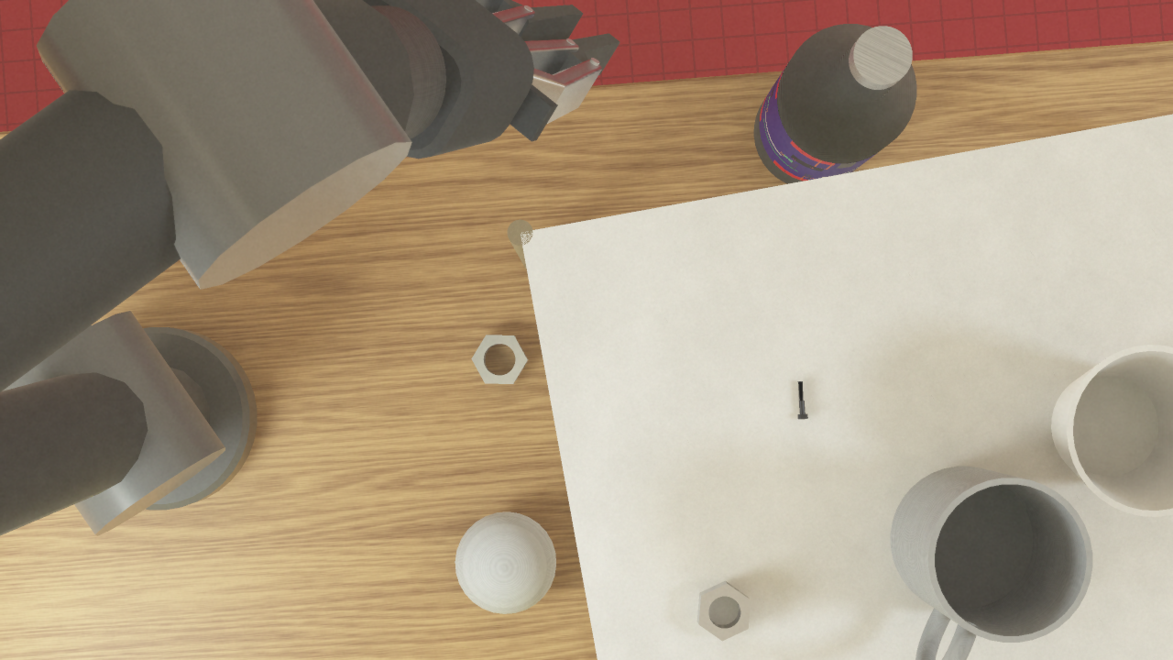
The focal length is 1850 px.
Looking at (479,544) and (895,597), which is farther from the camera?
(479,544)

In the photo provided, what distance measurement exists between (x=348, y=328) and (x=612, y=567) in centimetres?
34.5

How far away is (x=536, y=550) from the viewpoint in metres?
1.176

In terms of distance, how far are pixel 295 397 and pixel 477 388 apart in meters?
0.122

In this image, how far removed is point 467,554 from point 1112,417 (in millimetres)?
422

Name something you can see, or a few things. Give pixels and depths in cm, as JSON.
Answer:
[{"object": "cup", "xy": [1122, 430], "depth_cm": 96.2}, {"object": "ball", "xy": [506, 563], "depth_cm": 116.6}]

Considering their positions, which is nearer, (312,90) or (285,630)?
(312,90)

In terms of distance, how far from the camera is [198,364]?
1.200 m

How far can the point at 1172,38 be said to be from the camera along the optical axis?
2010mm

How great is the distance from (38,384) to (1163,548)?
603 mm

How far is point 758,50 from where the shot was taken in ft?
6.592

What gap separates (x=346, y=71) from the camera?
63.6 centimetres

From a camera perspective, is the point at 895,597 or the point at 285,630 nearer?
the point at 895,597

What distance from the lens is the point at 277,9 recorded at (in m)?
0.627

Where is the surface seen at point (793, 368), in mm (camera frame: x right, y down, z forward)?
(108, 20, 966)

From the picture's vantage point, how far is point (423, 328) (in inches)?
48.63

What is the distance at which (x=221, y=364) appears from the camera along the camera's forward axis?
3.936 feet

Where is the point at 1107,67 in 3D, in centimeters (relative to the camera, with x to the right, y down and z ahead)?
(34.9, -17.6, 124.0)
